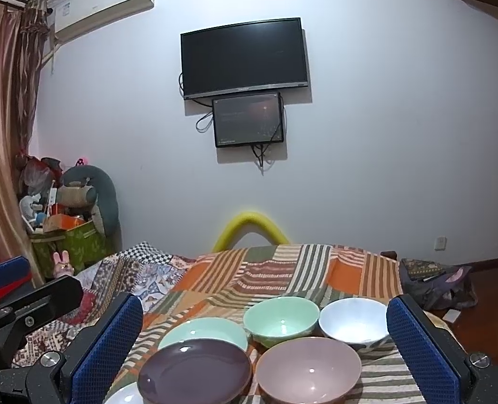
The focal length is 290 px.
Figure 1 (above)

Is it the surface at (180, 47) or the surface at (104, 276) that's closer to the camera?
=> The surface at (104, 276).
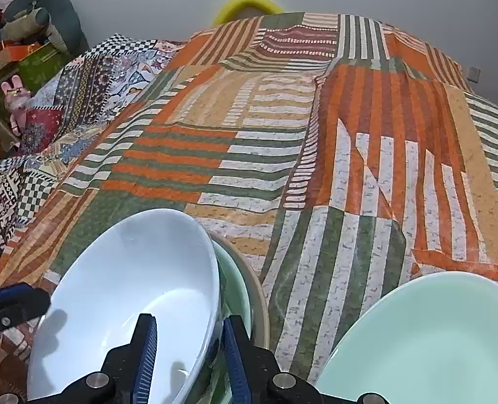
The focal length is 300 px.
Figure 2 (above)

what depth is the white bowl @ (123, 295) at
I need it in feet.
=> 0.6 feet.
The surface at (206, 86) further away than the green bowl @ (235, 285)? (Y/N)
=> Y.
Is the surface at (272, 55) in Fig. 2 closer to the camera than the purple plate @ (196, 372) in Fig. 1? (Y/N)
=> N.
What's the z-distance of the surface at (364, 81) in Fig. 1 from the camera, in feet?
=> 5.0 feet.
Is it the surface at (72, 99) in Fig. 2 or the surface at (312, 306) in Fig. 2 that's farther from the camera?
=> The surface at (72, 99) in Fig. 2.
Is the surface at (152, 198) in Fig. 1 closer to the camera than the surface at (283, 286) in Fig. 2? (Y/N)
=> N.
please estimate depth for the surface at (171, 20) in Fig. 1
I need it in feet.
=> 5.3 feet.
